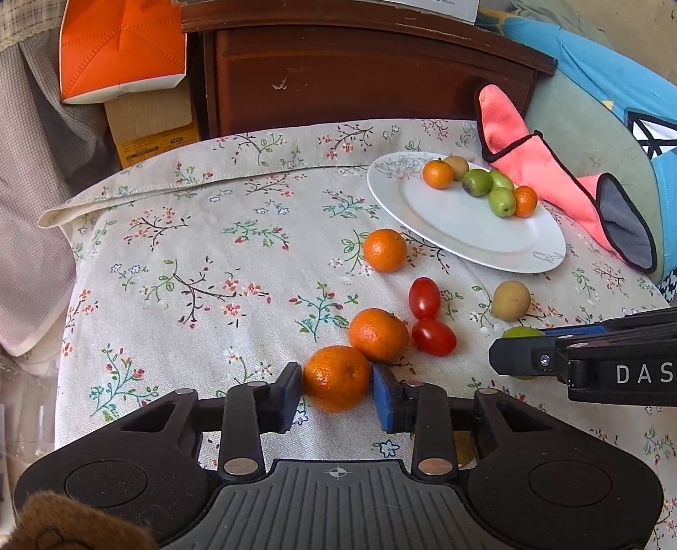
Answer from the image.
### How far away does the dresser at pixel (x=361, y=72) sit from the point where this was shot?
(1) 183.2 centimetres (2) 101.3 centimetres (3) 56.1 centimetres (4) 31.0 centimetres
4

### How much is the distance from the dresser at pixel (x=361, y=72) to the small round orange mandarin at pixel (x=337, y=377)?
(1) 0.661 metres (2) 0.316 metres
2

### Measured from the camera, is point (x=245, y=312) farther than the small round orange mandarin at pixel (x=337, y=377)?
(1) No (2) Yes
2

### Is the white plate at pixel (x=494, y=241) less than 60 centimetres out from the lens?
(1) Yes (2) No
1

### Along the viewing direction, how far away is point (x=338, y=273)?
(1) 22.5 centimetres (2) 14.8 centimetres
1

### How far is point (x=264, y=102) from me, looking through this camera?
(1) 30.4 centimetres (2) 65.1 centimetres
1

